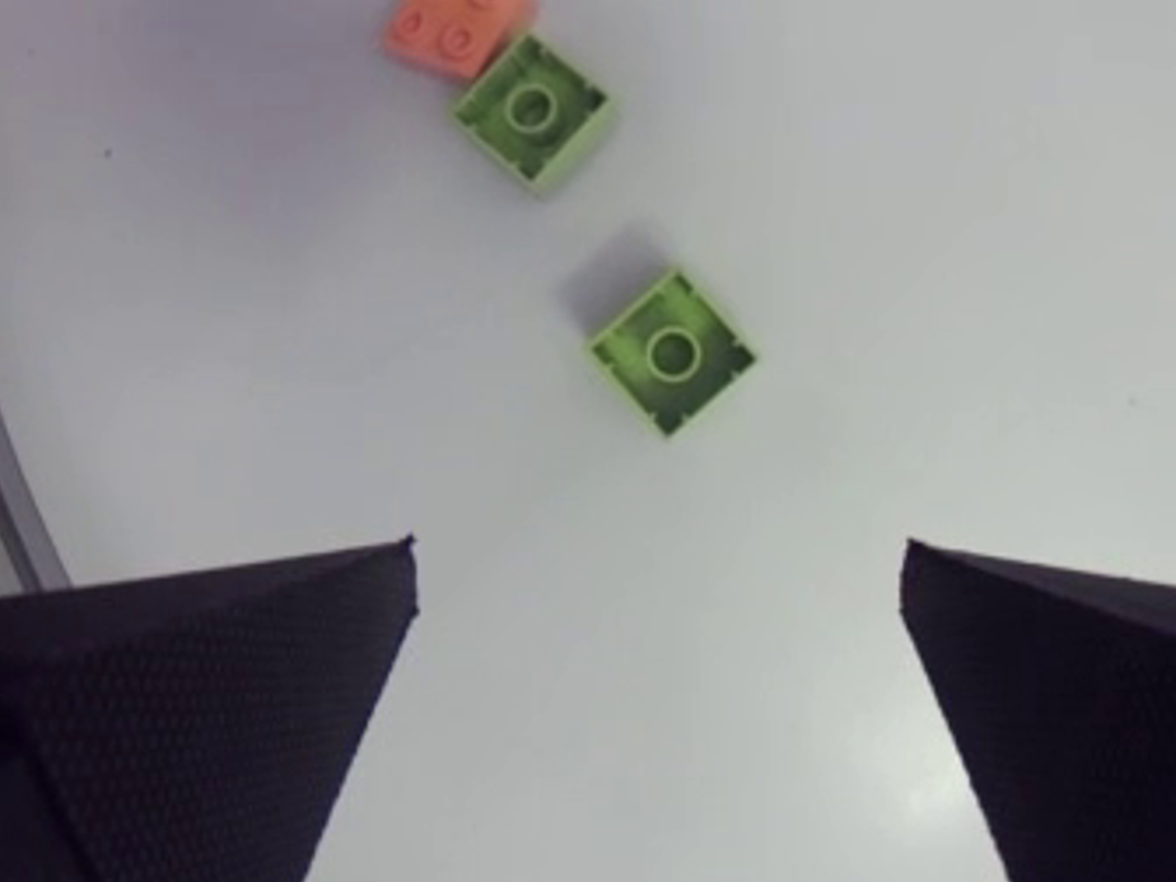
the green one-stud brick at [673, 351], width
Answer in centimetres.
3.0 cm.
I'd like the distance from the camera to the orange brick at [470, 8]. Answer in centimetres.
19.7 cm.
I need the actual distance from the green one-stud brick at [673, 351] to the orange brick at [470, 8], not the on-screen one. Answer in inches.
4.3 in.
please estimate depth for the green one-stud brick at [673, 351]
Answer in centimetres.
20.1 cm.
